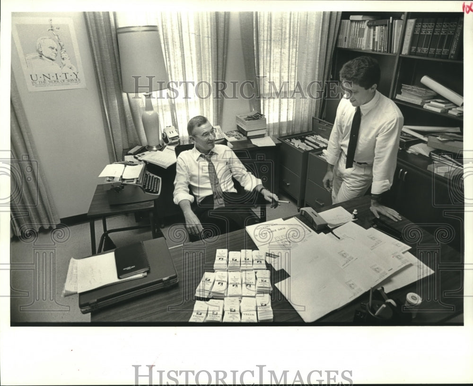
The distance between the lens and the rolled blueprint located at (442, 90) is 92.8 in.
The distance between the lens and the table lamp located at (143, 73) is 92.5 in.
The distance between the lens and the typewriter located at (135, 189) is 96.0 in.
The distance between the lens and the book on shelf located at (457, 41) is 80.6 in.
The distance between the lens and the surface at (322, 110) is 97.4 in.
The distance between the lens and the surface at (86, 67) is 100.3 in.
